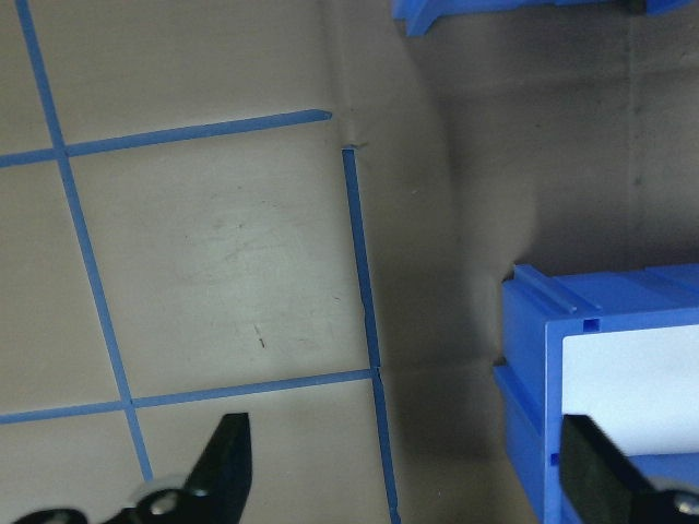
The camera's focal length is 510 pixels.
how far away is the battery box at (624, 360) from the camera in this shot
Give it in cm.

Approximately 44 cm.

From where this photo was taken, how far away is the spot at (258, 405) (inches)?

19 in from the camera.

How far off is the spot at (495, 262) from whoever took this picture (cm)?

Estimated at 45 cm.

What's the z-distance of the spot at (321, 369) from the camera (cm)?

Somewhere near 47 cm.

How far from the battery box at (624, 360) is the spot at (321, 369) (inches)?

Estimated: 11 in.

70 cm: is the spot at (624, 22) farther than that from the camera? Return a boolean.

False

